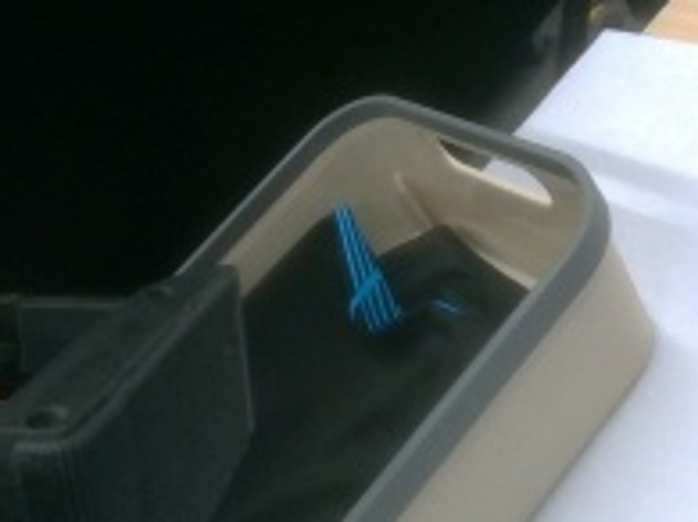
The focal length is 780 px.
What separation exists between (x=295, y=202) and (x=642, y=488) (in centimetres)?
22.0

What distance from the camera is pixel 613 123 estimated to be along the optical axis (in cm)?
40.4

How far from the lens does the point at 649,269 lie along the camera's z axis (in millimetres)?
332

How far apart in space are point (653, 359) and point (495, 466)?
0.289 feet

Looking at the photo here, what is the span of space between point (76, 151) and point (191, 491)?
107.5cm

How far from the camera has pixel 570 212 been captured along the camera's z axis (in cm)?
30.6

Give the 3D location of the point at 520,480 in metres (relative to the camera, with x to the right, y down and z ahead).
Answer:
(0.064, 0.081, 0.281)

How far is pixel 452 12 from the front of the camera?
1.36 m

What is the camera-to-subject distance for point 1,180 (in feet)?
3.47

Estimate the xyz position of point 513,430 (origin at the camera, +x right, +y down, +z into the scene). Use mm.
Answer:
(58, 59, 266)

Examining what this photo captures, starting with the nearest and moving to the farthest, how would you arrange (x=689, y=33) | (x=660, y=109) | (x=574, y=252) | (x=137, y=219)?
(x=574, y=252)
(x=660, y=109)
(x=689, y=33)
(x=137, y=219)

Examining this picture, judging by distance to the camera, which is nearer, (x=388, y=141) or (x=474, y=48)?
(x=388, y=141)

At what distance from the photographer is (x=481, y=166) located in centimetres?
39.8

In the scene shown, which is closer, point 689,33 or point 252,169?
point 689,33

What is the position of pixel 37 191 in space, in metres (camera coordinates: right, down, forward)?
(-0.393, -0.091, 1.085)

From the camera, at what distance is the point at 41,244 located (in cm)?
111.0

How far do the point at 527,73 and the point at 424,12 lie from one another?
355 millimetres

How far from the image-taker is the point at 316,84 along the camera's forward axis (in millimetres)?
1259

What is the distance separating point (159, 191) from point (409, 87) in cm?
48.8

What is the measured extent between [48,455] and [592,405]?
0.26m

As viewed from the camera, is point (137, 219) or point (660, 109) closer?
point (660, 109)

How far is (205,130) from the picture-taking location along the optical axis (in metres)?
1.18

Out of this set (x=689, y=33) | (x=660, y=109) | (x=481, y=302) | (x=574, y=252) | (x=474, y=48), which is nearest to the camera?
(x=574, y=252)
